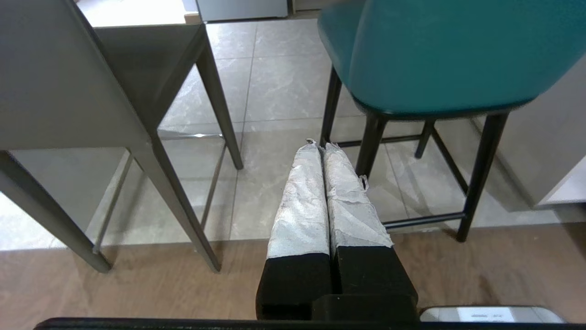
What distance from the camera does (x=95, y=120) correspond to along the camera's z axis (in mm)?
471

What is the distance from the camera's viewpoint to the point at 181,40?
0.693 metres

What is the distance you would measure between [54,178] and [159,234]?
36.0 cm

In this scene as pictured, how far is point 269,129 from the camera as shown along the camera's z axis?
4.463 feet

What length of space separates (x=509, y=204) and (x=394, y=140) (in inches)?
17.74

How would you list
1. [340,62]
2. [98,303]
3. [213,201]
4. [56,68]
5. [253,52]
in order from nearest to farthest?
[56,68] → [340,62] → [98,303] → [213,201] → [253,52]

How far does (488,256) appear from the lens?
91.8cm

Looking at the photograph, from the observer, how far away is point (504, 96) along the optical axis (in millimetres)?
511

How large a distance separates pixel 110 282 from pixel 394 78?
98.8 cm

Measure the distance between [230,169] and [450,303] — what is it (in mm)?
880

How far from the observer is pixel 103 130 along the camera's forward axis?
1.598 feet

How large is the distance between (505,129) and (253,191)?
0.925 m

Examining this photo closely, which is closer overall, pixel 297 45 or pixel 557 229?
pixel 557 229

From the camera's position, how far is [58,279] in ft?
3.054

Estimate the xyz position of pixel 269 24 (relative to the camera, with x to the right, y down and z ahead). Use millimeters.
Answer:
(-172, -1032, 2094)

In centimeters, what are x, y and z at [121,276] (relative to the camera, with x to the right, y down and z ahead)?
(-54.1, 33.2, 92.9)

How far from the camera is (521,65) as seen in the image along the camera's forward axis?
45.4 cm

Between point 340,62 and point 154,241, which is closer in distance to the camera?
point 340,62

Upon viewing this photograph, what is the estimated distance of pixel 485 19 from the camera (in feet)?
1.232

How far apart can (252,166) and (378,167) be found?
0.501m

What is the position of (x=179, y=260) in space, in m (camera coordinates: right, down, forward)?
(-0.368, 0.289, 0.957)

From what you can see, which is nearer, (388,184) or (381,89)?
(381,89)

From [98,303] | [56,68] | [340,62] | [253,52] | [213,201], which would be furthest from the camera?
[253,52]
